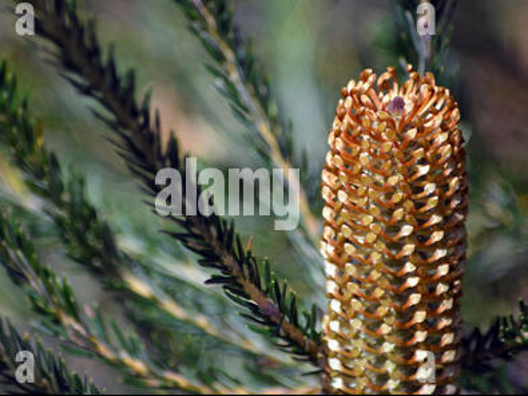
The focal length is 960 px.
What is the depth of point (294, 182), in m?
0.468
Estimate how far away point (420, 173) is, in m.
0.359
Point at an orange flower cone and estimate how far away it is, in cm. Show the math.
Position in the image: (394, 236)
Edges: (392, 391), (394, 72)
Size in the image = sqrt((394 - 392)**2 + (391 - 72)**2) = 319 px
True size ~ 12.3 cm
Depth = focal length * true size / size in the image = 960 * 12.3 / 319 = 37.0 cm
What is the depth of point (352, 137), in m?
0.368
